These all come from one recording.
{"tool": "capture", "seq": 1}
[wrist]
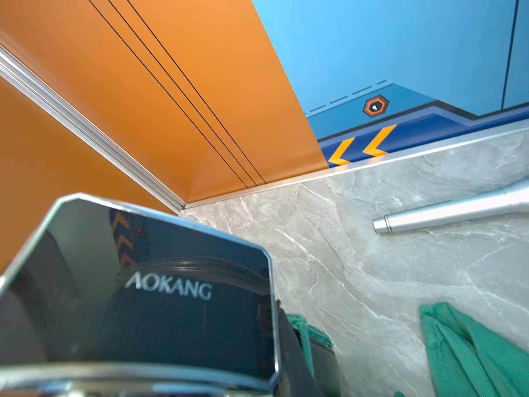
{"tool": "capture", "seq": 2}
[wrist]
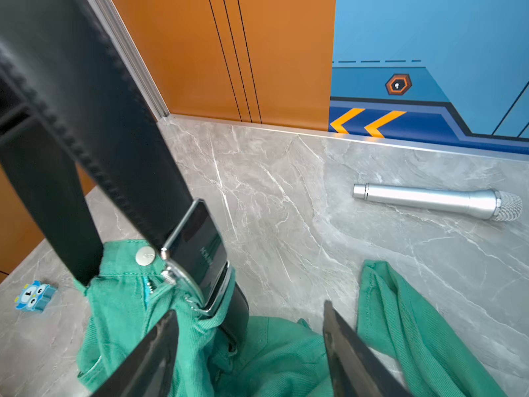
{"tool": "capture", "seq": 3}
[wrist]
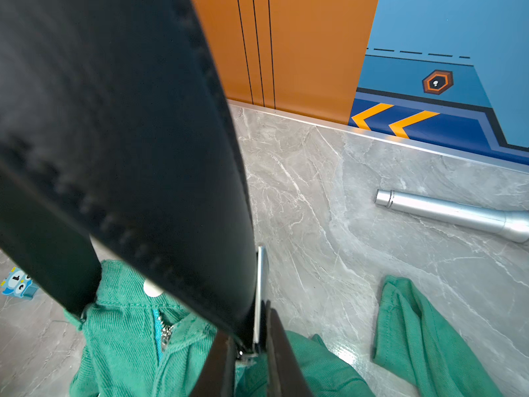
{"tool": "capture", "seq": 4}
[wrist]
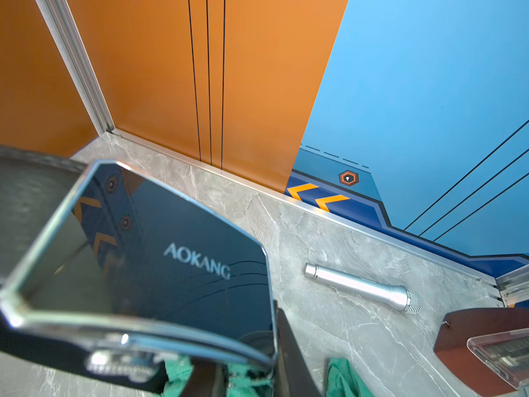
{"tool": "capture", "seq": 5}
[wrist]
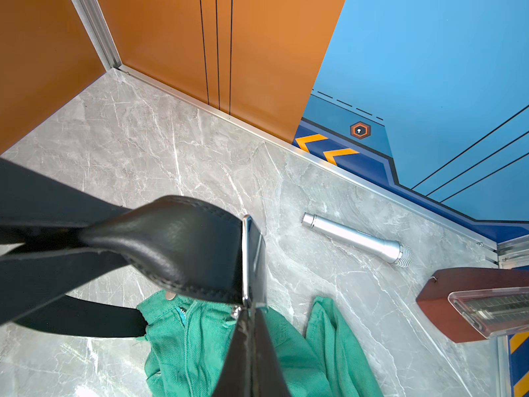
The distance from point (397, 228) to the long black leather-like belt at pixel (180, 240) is 23 inches.
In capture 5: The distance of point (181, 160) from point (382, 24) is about 18 inches.
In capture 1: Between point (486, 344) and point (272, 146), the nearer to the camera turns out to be point (486, 344).
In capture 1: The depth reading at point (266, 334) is 3 inches.
